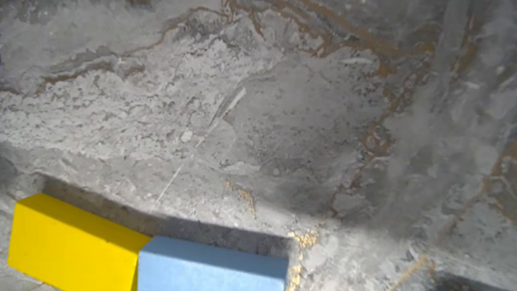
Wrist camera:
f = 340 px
distance from camera to the yellow block at column 70, row 249:
140 mm
the yellow block at column 70, row 249 maximum length:
59 mm
